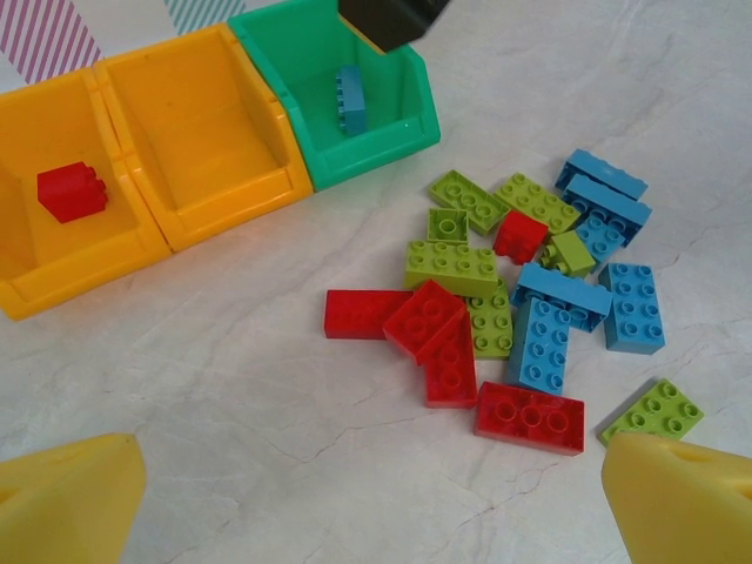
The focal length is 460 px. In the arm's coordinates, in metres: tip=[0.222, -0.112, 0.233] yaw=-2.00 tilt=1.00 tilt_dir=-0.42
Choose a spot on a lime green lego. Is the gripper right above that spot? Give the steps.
Lime green lego: at (521, 193)
Spot straight below the gripper: (381, 527)
Offset right in the image: about 0.120 m
Offset up in the image: about 0.240 m
Image right, in the arm's axes = (cos(yaw), sin(yaw)) = (cos(-2.00), sin(-2.00)) = (-0.416, -0.909)
Image up, in the arm's axes = (-sin(yaw), cos(yaw)) = (0.909, -0.416)
Move = offset right * image right + offset up * image up = 0.120 * (-0.416, -0.909) + 0.240 * (0.909, -0.416) = (0.168, -0.209) m
New position = tip + move = (0.222, -0.112) + (0.168, -0.209) = (0.390, -0.321) m
Distance to move = sqrt(0.168^2 + (-0.209)^2) = 0.268 m
Lined up (within 0.02 m)? 0.268 >= 0.02, so no
